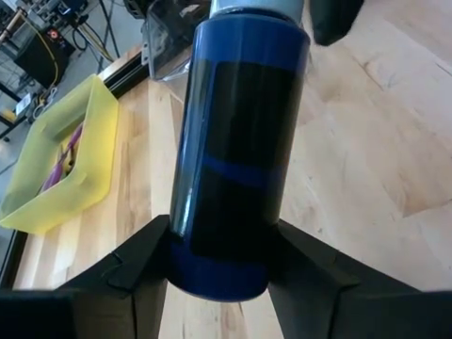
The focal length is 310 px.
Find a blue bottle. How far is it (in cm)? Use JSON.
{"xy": [251, 40], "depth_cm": 7.8}
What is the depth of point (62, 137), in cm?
64.0
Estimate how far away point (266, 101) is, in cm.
8.0
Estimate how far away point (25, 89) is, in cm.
459.7
